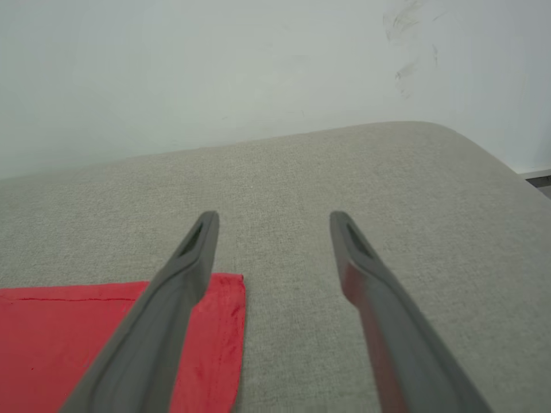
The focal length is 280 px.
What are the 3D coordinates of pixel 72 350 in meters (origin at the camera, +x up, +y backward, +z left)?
(-0.097, -0.182, 0.136)

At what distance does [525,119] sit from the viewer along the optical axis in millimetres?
617

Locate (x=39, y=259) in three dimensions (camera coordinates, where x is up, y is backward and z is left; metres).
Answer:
(-0.049, -0.250, 0.218)

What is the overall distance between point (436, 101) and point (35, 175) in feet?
2.362

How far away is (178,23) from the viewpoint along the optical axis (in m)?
0.438

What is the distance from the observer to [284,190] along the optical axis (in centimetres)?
29.8

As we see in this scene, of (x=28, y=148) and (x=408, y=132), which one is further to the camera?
(x=28, y=148)

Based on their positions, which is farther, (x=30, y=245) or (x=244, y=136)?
(x=244, y=136)

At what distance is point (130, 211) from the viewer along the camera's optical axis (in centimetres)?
29.5

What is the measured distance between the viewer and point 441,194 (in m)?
0.278

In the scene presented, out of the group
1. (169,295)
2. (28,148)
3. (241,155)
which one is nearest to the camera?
(169,295)

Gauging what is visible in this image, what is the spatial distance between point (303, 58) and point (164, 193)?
350mm

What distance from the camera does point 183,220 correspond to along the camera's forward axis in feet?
0.899

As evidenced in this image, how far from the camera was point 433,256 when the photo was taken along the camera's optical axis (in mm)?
223

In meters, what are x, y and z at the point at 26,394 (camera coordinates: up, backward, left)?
(-0.117, -0.163, 0.154)

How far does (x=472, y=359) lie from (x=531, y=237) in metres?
0.135

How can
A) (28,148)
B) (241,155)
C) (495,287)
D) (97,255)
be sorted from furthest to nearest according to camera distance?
(28,148) > (241,155) > (97,255) > (495,287)

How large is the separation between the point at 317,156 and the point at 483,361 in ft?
0.822

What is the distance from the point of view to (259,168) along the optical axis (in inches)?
13.28

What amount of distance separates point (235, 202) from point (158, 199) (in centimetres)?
9.0

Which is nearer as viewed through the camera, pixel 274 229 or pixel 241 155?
pixel 274 229

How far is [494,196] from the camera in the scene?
273mm

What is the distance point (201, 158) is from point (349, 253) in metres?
0.333
